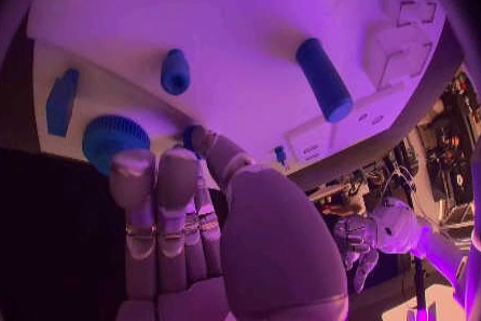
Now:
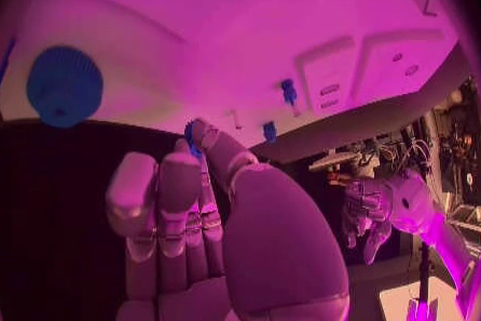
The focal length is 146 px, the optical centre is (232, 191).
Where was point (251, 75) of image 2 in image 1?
[253, 147]
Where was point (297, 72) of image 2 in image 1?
[285, 141]
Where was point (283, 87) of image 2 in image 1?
[276, 151]
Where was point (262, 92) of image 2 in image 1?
[260, 156]
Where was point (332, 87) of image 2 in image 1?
[312, 147]
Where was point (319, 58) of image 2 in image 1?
[301, 133]
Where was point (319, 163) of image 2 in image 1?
[312, 198]
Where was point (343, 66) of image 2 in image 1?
[319, 133]
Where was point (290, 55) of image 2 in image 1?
[280, 134]
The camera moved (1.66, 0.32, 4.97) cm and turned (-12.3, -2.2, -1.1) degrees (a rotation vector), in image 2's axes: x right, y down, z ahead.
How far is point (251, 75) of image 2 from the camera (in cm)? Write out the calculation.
In image 1: (253, 147)
Lens distortion: too large to triangulate
Estimated depth ≈ 11.4 cm
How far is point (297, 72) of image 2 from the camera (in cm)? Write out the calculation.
In image 1: (285, 141)
Lens distortion: too large to triangulate
Estimated depth ≈ 11.4 cm
